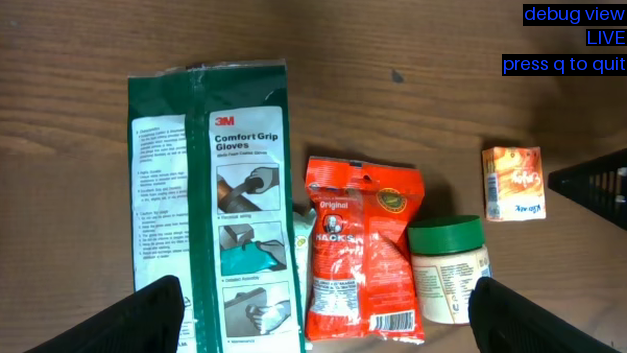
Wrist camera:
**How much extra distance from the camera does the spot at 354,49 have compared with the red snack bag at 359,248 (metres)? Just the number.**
0.052

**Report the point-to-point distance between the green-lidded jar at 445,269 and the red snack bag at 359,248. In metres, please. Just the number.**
0.073

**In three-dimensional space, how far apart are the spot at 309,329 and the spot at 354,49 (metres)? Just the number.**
0.270

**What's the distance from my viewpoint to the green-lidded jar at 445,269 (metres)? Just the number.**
0.276

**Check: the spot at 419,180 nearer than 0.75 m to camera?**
Yep

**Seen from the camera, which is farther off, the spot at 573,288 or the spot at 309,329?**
spot at 573,288

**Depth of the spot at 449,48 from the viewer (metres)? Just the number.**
0.363

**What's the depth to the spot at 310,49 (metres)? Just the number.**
0.335

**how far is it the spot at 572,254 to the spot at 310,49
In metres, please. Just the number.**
0.367

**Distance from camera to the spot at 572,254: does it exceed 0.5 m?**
Nope

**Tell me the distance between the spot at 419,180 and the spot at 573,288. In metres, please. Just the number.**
0.230

